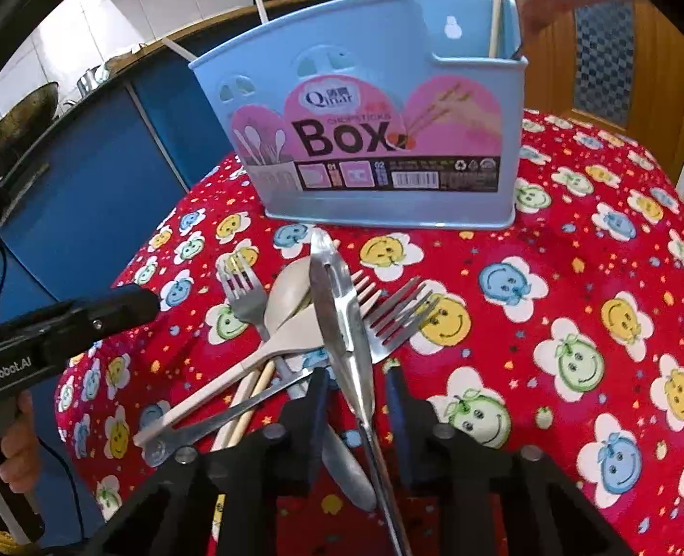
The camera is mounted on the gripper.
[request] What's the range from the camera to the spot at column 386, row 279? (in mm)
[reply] I'd say 161 millimeters.
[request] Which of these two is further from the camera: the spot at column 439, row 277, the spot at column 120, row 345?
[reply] The spot at column 120, row 345 is further.
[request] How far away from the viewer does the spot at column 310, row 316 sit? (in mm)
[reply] Somewhere near 155 millimeters.
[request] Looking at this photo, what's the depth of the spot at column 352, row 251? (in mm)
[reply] Its depth is about 183 millimeters.
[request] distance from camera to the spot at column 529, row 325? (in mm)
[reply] The camera is 120 millimeters from the spot at column 529, row 325.
